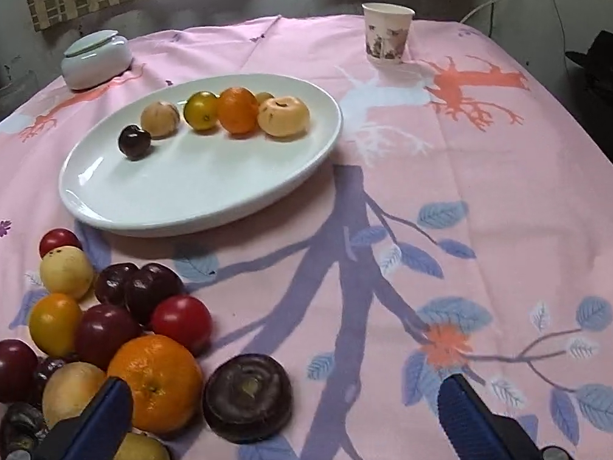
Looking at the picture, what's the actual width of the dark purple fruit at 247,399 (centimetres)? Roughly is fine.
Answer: 4 centimetres
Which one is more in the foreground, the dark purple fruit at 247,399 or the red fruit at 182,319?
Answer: the dark purple fruit
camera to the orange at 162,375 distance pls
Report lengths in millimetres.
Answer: 152 millimetres
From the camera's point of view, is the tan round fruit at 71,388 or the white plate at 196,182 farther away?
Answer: the white plate
